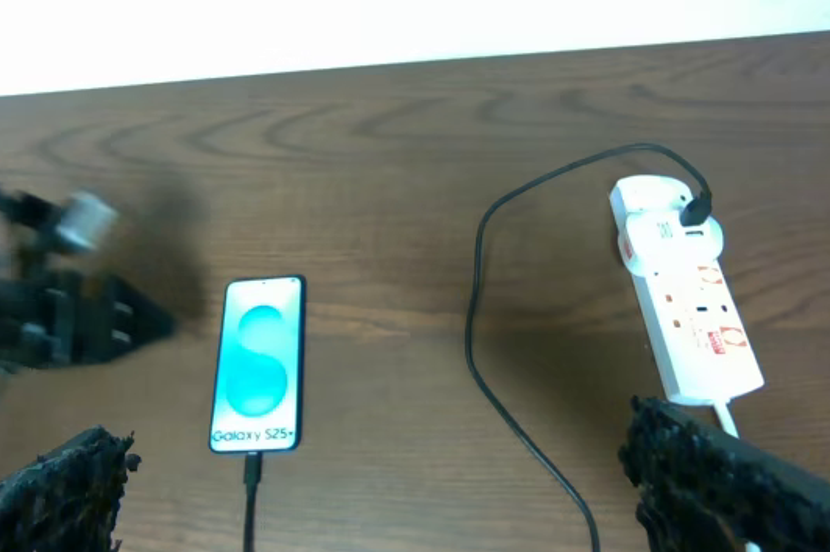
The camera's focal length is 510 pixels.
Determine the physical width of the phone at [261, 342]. Around 7.6 centimetres, I'd say.
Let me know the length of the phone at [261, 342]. Roughly 15.5 centimetres.
